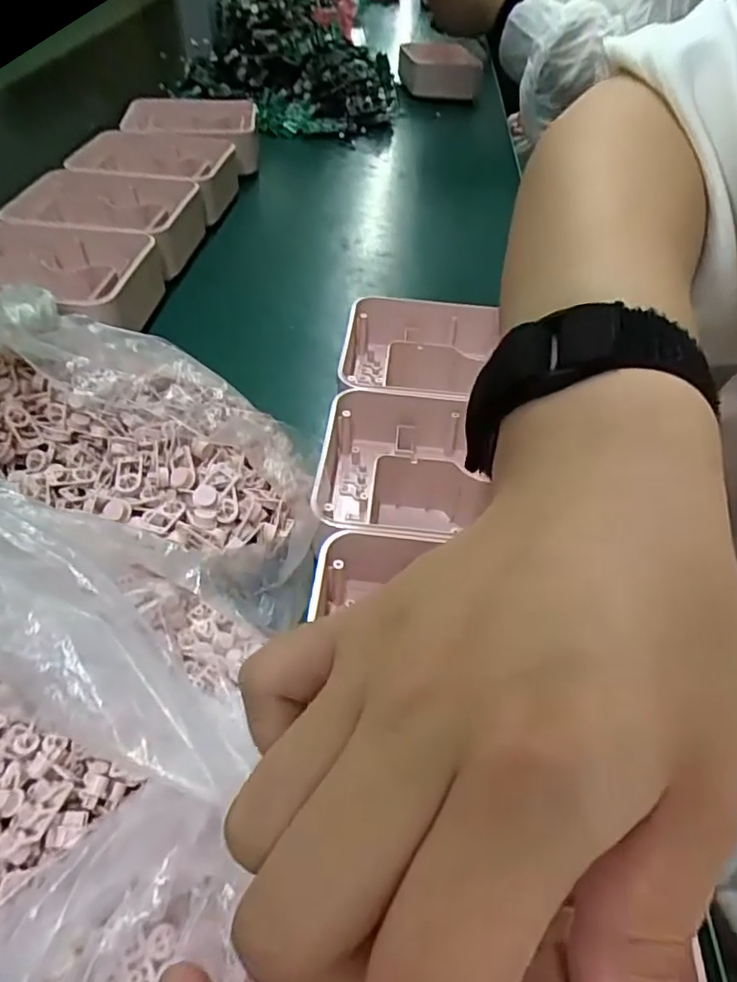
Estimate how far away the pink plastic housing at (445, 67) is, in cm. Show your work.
Edges: (398, 70), (483, 70)
Physical size ≈ 11.7 cm
Apparent size = 483 - 398 = 85 px
Focal length ≈ 590 px
Distance = focal length × physical size / apparent size = 590 × 11.7 / 85 = 81.2 cm
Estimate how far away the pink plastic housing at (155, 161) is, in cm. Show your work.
Edges: (93, 138), (235, 198)
Physical size ≈ 13.8 cm
Apparent size = √((235 - 93)² + (198 - 138)²) = 154 px
Distance = focal length × physical size / apparent size = 590 × 13.8 / 154 = 52.9 cm
